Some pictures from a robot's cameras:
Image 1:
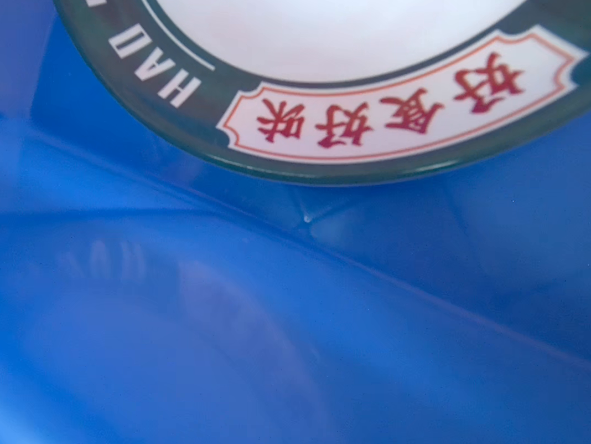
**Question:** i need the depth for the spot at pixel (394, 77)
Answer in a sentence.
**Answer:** From the lens, the spot at pixel (394, 77) is about 95 millimetres away.

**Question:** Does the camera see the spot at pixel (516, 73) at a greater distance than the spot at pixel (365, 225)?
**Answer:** No.

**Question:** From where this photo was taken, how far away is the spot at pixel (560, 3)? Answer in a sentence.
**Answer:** Measured from the camera, the spot at pixel (560, 3) is 87 millimetres away.

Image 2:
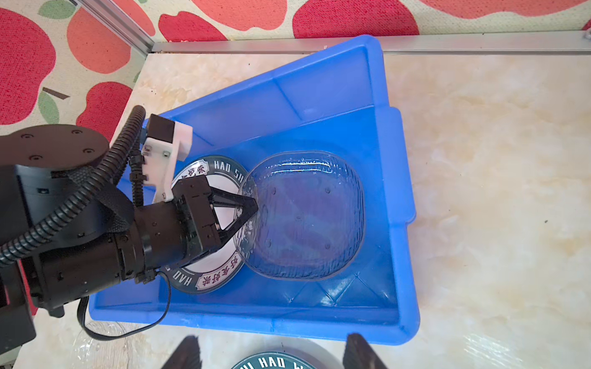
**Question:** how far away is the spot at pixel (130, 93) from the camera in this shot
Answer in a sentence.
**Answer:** In this image, the depth of the spot at pixel (130, 93) is roughly 654 millimetres.

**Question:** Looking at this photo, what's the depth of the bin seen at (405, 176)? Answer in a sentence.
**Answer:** Measured from the camera, the bin seen at (405, 176) is 219 millimetres away.

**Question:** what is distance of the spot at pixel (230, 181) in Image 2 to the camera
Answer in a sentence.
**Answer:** The spot at pixel (230, 181) in Image 2 sits 390 millimetres from the camera.

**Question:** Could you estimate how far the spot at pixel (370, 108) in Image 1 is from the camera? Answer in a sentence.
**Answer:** The distance between the lens and the spot at pixel (370, 108) in Image 1 is 93 millimetres.

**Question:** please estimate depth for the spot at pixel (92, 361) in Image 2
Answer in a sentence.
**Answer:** The depth of the spot at pixel (92, 361) in Image 2 is 419 millimetres.

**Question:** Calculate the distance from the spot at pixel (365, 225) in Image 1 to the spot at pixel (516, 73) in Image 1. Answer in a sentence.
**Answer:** The vector from the spot at pixel (365, 225) in Image 1 to the spot at pixel (516, 73) in Image 1 has a length of 46 millimetres.

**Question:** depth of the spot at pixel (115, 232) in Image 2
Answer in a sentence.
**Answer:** The estimated depth of the spot at pixel (115, 232) in Image 2 from the camera is 209 millimetres.

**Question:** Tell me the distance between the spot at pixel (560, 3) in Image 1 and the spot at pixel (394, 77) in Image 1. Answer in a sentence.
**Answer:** The vector from the spot at pixel (560, 3) in Image 1 to the spot at pixel (394, 77) in Image 1 has a length of 34 millimetres.

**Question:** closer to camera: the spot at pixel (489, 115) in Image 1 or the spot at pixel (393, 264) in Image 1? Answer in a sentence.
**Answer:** When the spot at pixel (489, 115) in Image 1 and the spot at pixel (393, 264) in Image 1 are compared by distance to the camera, the closer is the spot at pixel (489, 115) in Image 1.

